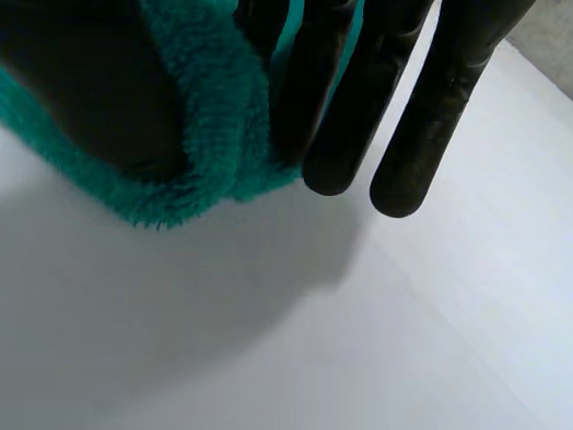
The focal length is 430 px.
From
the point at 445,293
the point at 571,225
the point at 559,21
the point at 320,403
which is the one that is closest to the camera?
the point at 320,403

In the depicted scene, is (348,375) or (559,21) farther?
(559,21)

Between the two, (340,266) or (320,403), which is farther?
(340,266)

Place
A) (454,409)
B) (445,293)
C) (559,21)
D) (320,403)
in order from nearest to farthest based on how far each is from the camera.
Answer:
(320,403)
(454,409)
(445,293)
(559,21)

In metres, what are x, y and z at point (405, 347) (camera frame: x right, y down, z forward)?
(0.038, 0.043, 0.141)

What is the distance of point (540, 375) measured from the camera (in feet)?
0.559

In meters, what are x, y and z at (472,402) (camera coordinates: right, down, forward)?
(0.060, 0.061, 0.143)

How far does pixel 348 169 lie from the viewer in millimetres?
125

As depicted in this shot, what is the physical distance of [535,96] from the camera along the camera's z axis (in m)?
0.457

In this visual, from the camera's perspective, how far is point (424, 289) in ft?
0.539

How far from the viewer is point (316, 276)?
0.456 feet

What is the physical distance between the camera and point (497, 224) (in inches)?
8.91

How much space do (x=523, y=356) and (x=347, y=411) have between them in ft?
0.309

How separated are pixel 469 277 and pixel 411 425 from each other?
0.265ft

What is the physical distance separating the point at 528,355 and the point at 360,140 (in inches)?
4.61

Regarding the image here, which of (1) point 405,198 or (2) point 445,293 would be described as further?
(2) point 445,293

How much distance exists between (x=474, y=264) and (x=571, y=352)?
0.056 meters

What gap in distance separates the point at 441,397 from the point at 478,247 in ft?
0.289

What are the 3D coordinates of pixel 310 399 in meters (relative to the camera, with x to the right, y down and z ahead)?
(0.006, 0.048, 0.112)

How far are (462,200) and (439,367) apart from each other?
103 mm

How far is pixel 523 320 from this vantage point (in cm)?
18.7

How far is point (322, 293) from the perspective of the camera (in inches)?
5.32

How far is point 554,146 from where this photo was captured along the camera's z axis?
37.6cm
